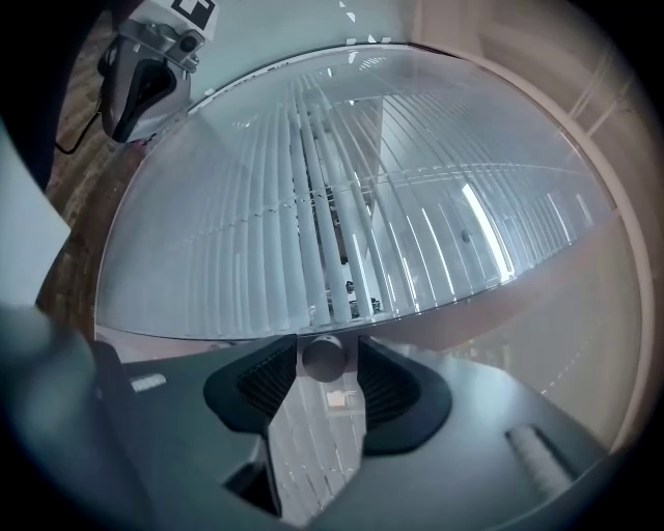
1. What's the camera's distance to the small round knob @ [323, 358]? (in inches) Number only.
3.5
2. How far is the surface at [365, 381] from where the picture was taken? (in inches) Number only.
3.1
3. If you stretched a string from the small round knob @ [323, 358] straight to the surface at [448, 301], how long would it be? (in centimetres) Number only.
9.7
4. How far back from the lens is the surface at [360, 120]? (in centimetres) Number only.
21.2
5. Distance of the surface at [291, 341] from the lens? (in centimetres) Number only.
8.8
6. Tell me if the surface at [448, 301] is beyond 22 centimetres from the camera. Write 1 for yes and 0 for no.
0
